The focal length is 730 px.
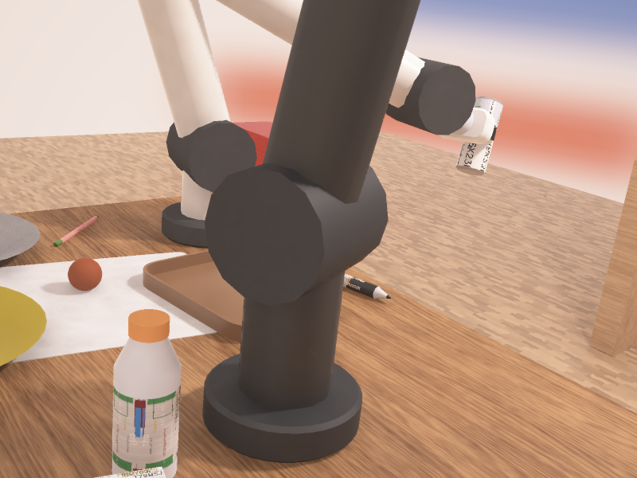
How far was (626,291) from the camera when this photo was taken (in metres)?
2.675

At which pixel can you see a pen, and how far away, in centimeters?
(75, 231), 106.8 centimeters

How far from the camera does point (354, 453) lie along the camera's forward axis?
2.069 feet

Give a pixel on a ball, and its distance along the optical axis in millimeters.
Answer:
[84,274], 867 millimeters

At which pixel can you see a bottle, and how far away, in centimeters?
(146,397), 53.4 centimeters

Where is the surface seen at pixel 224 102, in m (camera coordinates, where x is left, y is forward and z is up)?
(0.136, 1.053, 0.196)

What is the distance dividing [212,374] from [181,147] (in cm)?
47.6

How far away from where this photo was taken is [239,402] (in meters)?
0.624

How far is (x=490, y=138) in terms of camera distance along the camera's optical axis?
1278 mm

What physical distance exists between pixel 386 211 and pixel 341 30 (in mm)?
179

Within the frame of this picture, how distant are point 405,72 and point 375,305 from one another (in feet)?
1.166

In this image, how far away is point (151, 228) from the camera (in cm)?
113.5

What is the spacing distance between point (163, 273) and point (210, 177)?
168 mm

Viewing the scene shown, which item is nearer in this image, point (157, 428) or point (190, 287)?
point (157, 428)

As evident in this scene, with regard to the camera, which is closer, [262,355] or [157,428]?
[157,428]

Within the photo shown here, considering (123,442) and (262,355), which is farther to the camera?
(262,355)

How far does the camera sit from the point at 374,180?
0.627m

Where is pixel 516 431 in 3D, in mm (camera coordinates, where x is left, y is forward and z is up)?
(-187, 690, -181)

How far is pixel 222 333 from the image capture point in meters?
0.814

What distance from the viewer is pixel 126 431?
54.4 cm
